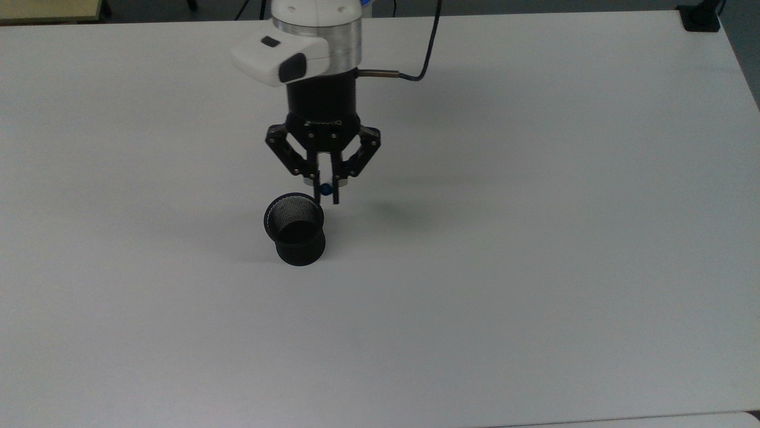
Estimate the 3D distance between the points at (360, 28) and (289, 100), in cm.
10.5
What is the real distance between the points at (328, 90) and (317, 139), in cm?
7.7
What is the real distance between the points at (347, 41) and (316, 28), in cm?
3.4
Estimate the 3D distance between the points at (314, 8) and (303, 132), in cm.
14.9
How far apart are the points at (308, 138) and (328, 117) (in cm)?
4.5
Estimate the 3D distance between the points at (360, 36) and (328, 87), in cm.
5.9
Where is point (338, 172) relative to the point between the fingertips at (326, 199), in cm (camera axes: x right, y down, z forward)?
1.9, -3.0, -4.0
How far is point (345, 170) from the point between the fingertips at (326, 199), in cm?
5.5
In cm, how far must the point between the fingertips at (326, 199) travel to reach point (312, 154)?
7.8
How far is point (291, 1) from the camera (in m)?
0.479
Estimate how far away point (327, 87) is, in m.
0.530
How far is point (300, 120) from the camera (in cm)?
58.1
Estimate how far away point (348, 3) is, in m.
0.488
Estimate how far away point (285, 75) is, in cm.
48.7
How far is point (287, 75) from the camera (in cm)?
48.8
